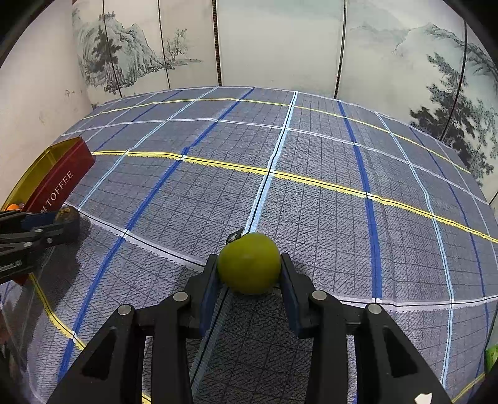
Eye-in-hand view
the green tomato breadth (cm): 3.6
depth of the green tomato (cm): 9.8
